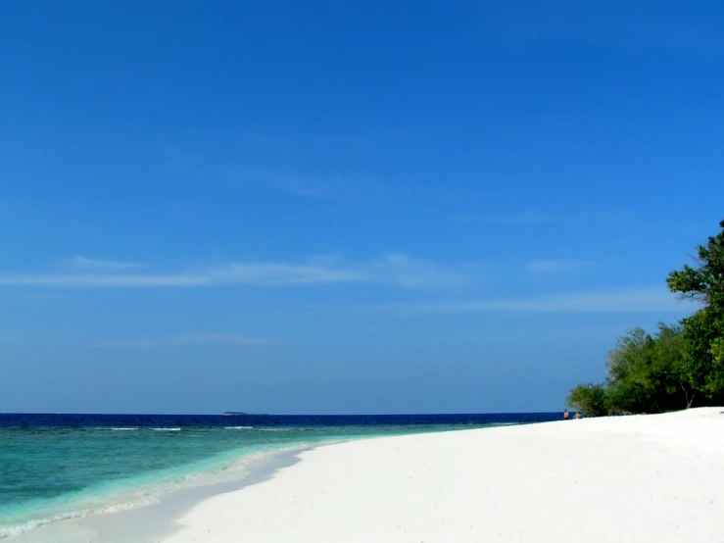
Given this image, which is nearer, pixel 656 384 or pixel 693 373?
pixel 693 373

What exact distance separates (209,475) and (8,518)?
23.3 ft

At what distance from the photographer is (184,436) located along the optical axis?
50812 mm

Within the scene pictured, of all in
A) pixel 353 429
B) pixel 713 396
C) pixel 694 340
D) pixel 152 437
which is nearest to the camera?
pixel 694 340

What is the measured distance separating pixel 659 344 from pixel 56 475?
40.9 meters

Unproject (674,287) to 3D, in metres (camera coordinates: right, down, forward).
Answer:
(15.11, 0.78, 30.77)

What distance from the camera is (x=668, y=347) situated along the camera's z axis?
4506 cm

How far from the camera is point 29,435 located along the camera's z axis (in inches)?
2069

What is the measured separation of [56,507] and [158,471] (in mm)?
6997

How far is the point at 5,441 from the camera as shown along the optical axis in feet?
143

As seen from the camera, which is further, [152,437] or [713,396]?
[152,437]

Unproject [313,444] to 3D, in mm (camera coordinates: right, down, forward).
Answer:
(-2762, 9748, 35875)

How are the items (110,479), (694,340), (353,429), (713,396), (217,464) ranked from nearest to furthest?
(110,479) < (217,464) < (694,340) < (713,396) < (353,429)

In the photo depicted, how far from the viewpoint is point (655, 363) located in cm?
4366

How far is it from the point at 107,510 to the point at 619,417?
88.7 ft

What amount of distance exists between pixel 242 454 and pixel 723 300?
23.3m

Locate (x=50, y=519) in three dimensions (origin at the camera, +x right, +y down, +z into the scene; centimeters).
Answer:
(-656, 523, 1339)

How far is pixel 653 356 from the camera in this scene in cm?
4450

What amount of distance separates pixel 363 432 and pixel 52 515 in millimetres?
45378

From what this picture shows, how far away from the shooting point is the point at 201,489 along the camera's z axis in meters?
16.8

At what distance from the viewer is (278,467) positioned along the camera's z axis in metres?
22.0

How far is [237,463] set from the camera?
24.6m

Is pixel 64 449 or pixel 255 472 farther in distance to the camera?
pixel 64 449
